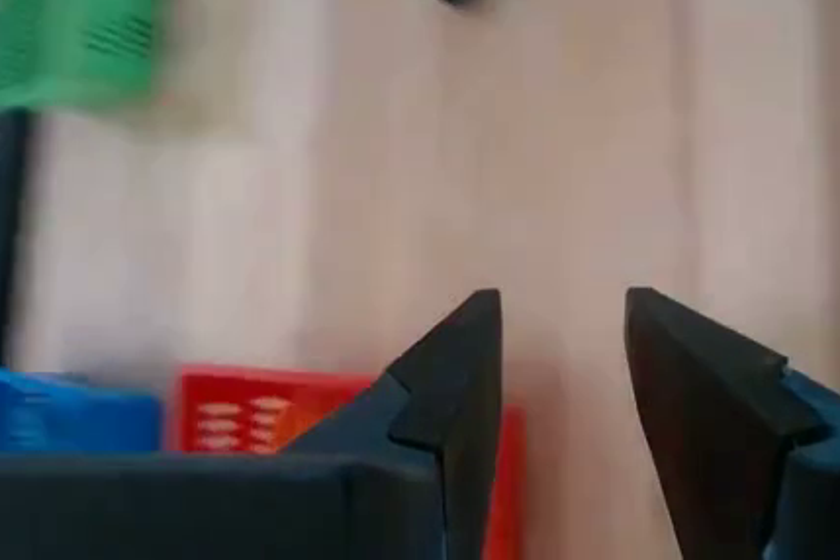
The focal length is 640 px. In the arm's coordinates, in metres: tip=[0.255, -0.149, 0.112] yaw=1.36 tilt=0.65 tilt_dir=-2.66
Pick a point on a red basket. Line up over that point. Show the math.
Red basket: at (245, 410)
Spot straight below the gripper: (690, 312)
Error right in the picture ≈ -0.186 m
Error up in the picture ≈ -0.044 m
Picture right, in the arm's axes = (cos(yaw), sin(yaw)) = (cos(1.36), sin(1.36)) = (0.209, 0.978)
Picture up, in the arm's axes = (-sin(yaw), cos(yaw)) = (-0.978, 0.209)
Move = error right × picture right + error up × picture up = -0.186 × (0.209, 0.978) + (-0.044) × (-0.978, 0.209) = (0.004, -0.191) m
New position = tip + move = (0.255, -0.149) + (0.004, -0.191) = (0.259, -0.340) m
Length of the move = √(0.004² + (-0.191)²) = 0.191 m
Lined up to begin with (within 0.02 m)? 0.191 ≥ 0.02, so no
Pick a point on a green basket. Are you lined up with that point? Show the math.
Green basket: at (71, 42)
Spot straight below the gripper: (690, 312)
Error right in the picture ≈ -0.336 m
Error up in the picture ≈ 0.151 m
Picture right, in the arm's axes = (cos(yaw), sin(yaw)) = (cos(1.36), sin(1.36)) = (0.209, 0.978)
Picture up, in the arm's axes = (-sin(yaw), cos(yaw)) = (-0.978, 0.209)
Move = error right × picture right + error up × picture up = -0.336 × (0.209, 0.978) + 0.151 × (-0.978, 0.209) = (-0.218, -0.297) m
New position = tip + move = (0.255, -0.149) + (-0.218, -0.297) = (0.037, -0.446) m
Length of the move = √((-0.218)² + (-0.297)²) = 0.368 m
Lined up (within 0.02 m)? 0.368 ≥ 0.02, so no
